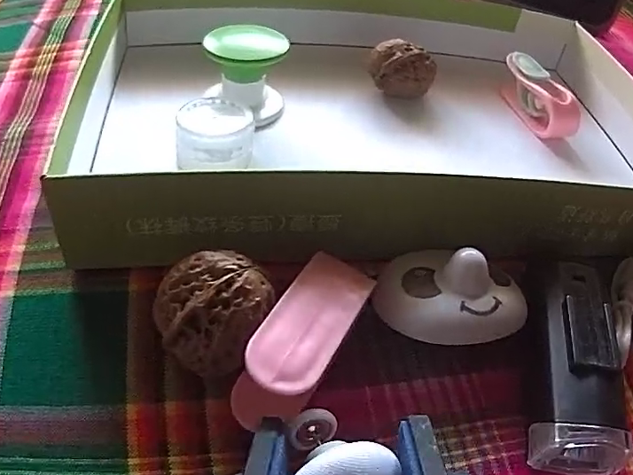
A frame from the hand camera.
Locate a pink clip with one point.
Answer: x=307, y=335
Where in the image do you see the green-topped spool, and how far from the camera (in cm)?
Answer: x=245, y=69, 18.6 cm
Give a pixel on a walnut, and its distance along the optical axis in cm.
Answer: x=214, y=308, 12.1 cm
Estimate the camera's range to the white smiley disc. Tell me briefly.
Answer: The depth of the white smiley disc is 13.9 cm.
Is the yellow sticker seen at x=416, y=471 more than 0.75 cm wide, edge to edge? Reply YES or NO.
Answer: The camera can't see the yellow sticker from here.
